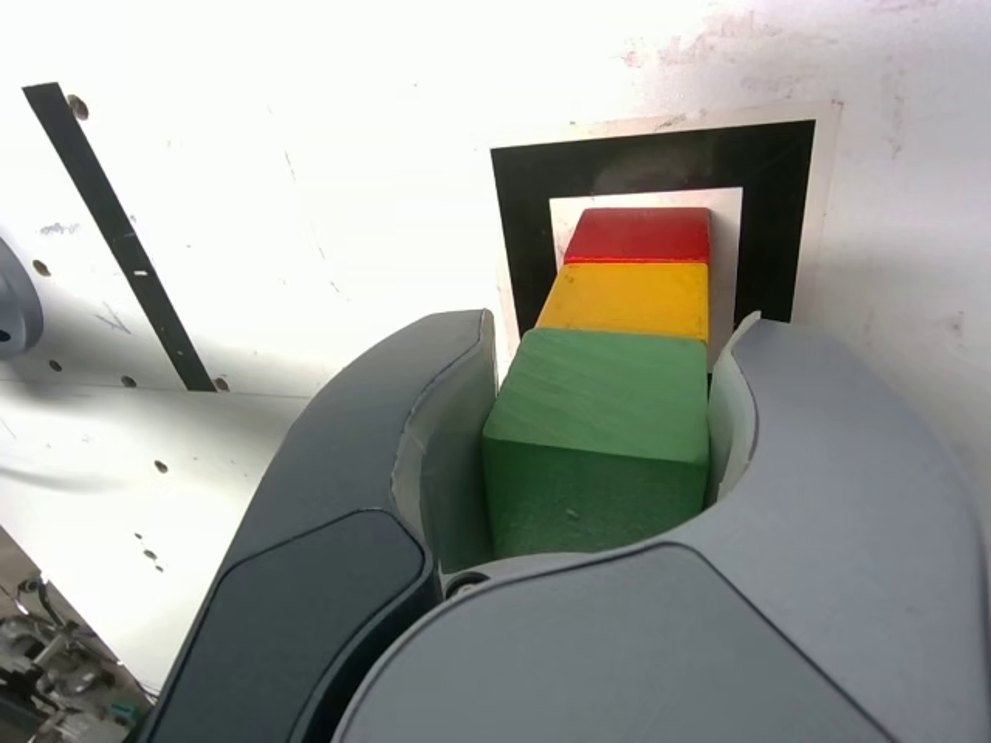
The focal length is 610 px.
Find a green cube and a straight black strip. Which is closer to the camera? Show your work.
Green cube: at (606, 432), depth: about 10.5 cm
Straight black strip: at (116, 231), depth: about 27.0 cm
Comparison: 10.5 < 27.0
Answer: green cube
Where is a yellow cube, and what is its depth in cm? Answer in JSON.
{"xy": [627, 304], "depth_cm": 15.0}
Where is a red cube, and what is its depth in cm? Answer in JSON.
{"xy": [637, 237], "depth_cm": 17.9}
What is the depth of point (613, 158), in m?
0.19
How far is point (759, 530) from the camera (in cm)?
6.3
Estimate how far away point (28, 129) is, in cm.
25.0
